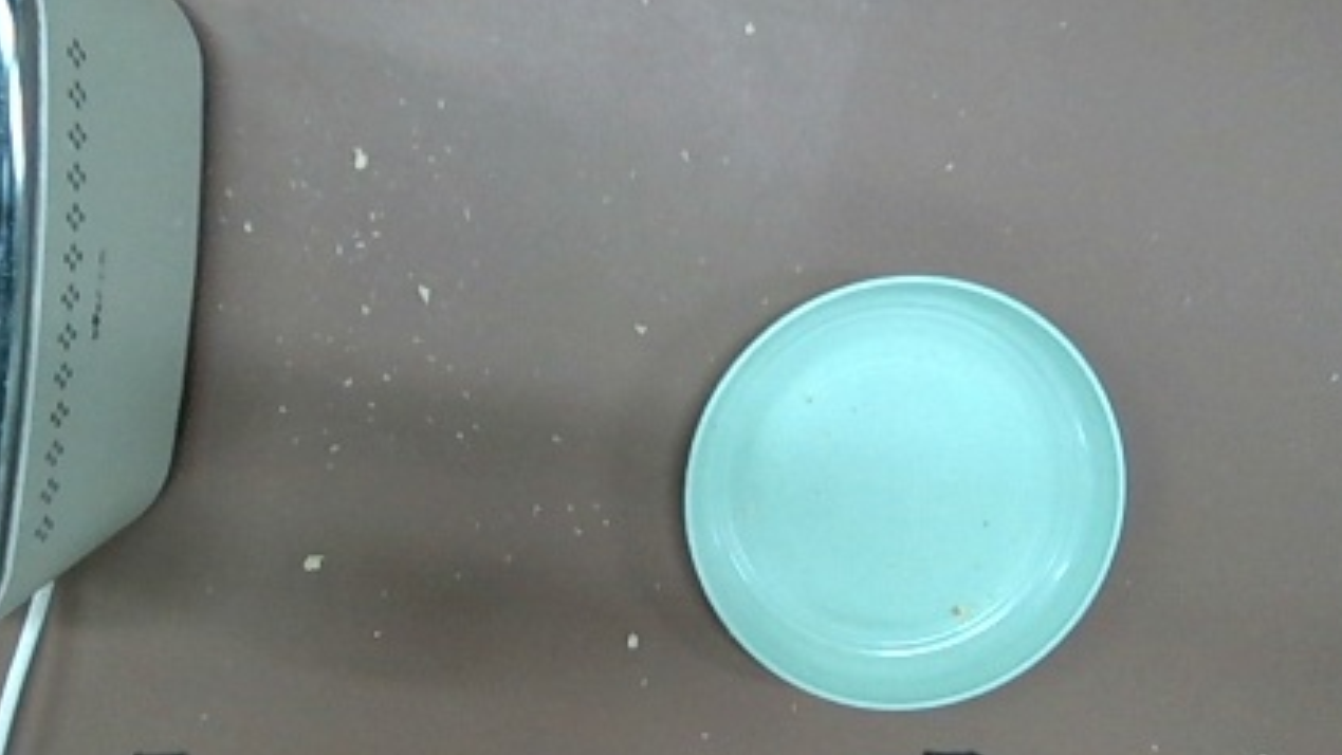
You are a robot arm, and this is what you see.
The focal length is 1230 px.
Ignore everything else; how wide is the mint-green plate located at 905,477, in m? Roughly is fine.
0.20 m
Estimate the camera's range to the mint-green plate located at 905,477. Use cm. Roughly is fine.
56 cm
